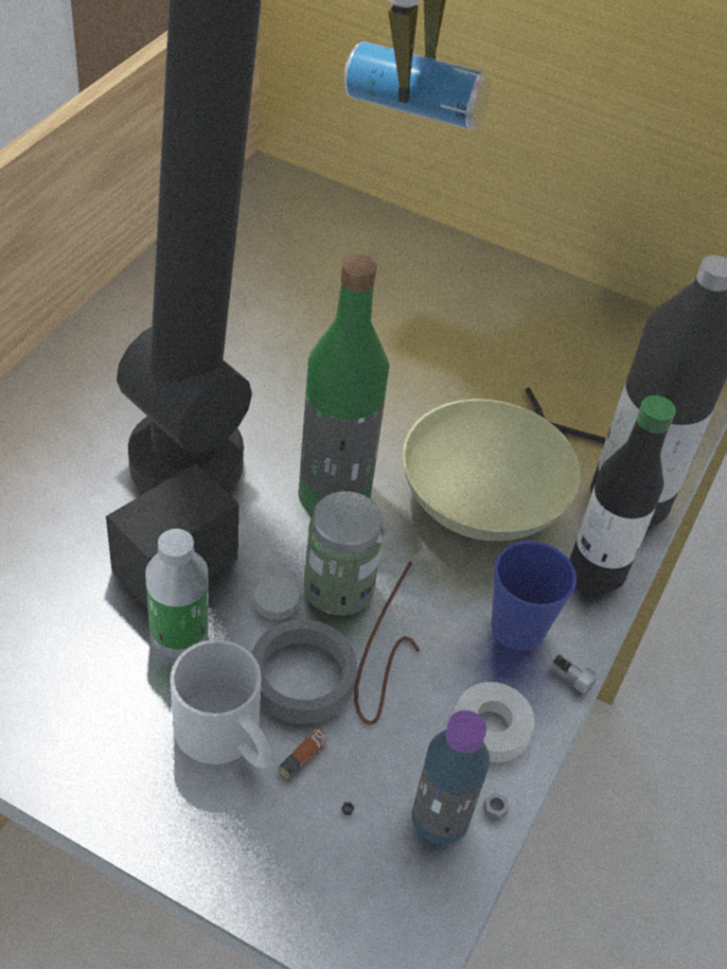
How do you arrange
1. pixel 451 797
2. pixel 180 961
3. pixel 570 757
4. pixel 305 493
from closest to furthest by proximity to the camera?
pixel 451 797 → pixel 305 493 → pixel 180 961 → pixel 570 757

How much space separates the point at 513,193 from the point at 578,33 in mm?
227

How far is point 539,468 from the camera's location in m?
1.306

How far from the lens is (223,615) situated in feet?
3.844

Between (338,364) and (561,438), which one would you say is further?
(561,438)

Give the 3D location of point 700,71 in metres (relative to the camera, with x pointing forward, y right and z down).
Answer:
(1.312, 0.358, -0.439)

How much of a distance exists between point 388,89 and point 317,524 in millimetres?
419

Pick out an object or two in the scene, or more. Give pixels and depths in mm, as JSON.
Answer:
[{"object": "jar", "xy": [343, 553], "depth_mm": 1112}]

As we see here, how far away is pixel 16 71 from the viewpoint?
3.236m

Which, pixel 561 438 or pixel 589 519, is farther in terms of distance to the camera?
pixel 561 438

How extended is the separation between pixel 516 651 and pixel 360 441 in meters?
0.249

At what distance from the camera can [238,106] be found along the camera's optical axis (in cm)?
97.5

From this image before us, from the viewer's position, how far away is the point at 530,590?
1189mm

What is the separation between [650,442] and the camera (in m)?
1.089

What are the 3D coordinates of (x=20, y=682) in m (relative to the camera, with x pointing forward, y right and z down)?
(1.104, -0.307, 0.177)

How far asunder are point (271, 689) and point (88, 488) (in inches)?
12.35

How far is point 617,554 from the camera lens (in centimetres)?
118.5

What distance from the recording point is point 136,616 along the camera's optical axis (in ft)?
3.813
